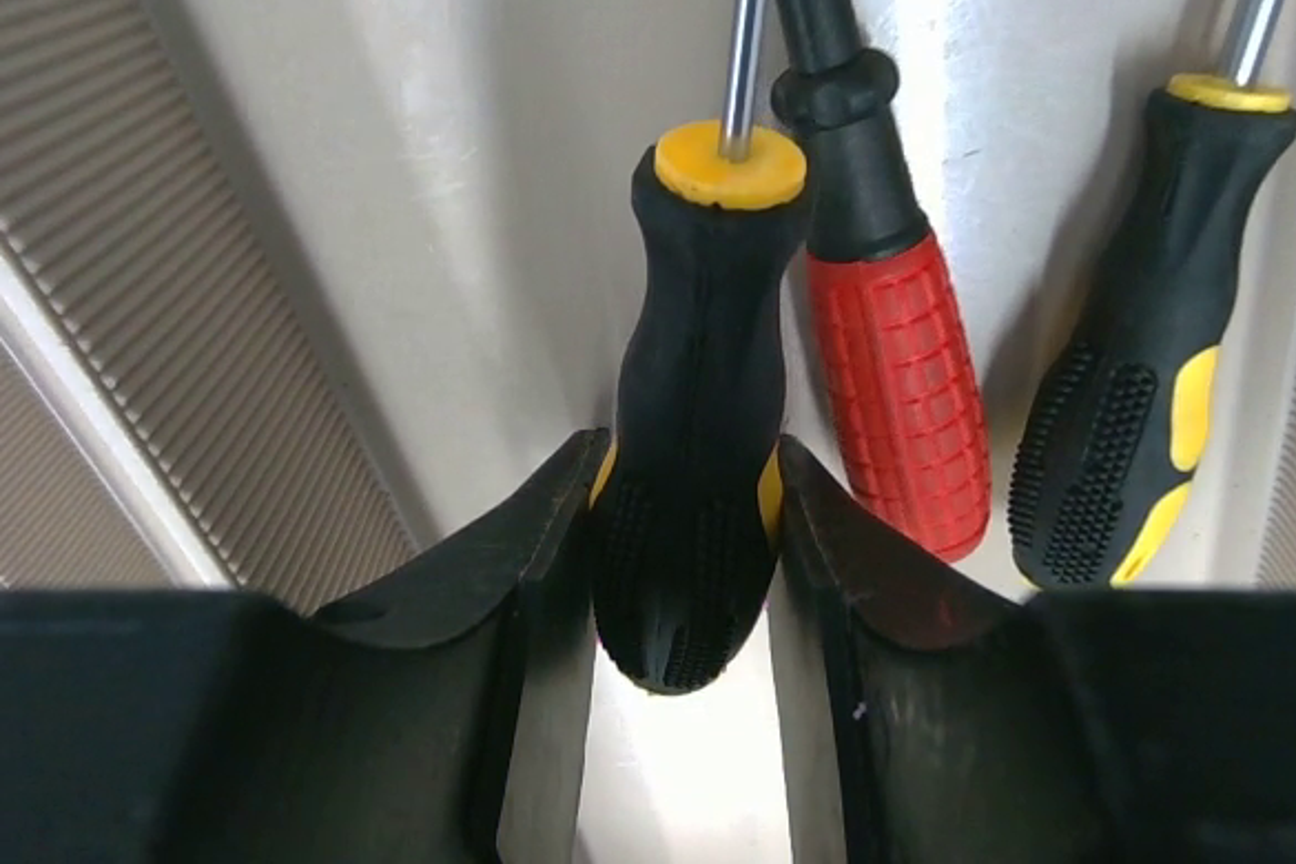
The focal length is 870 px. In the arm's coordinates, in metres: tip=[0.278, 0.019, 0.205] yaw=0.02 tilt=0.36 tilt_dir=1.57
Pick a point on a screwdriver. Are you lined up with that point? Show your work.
Screwdriver: pixel (1119, 419)
Going straight down, the gripper lands at: (684, 436)
Offset right in the picture ≈ 0.062 m
Offset up in the picture ≈ 0.018 m
Picture right, in the arm's axes = (cos(yaw), sin(yaw)) = (cos(0.02), sin(0.02)) = (1.000, 0.020)
Picture up, in the arm's axes = (-sin(yaw), cos(yaw)) = (-0.020, 1.000)
Move = offset right · picture right + offset up · picture up = 0.062 · (1.000, 0.020) + 0.018 · (-0.020, 1.000) = (0.062, 0.019) m
Target = tip + move = (0.278, 0.019) + (0.062, 0.019) = (0.340, 0.038) m
Length of the move = √(0.062² + 0.019²) = 0.065 m
Lined up (within 0.02 m)? 0.065 ≥ 0.02, so no
